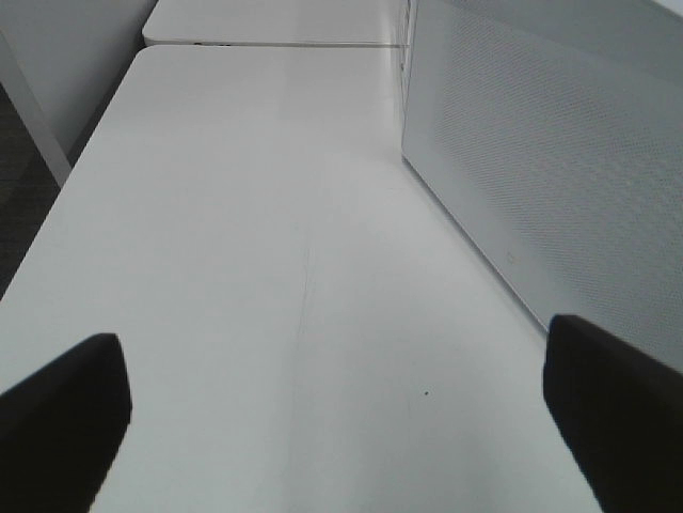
> Which one is closer to the lens, the spot at (593, 224) or the spot at (32, 247), in this image?
spot at (593, 224)
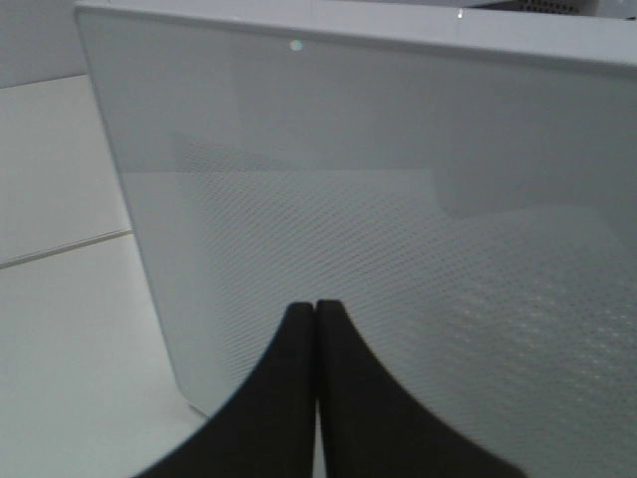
> Which one is closer to the lens, the spot at (608, 241) or the spot at (294, 463), in this image?
spot at (294, 463)
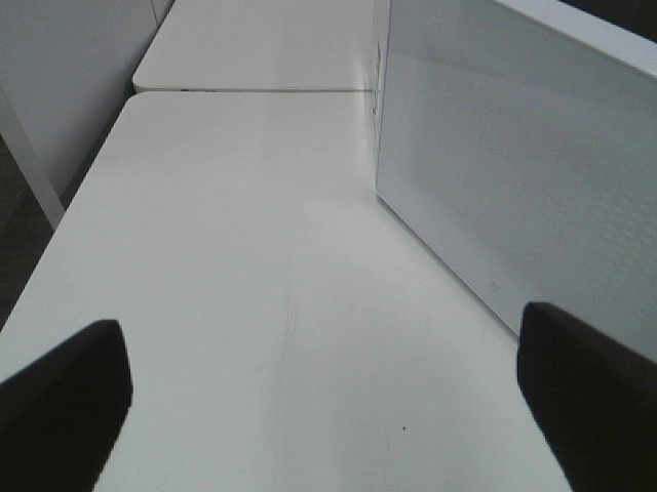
> Which one is closer to the lens, the spot at (609, 58) or the spot at (526, 220), in this image?
spot at (609, 58)
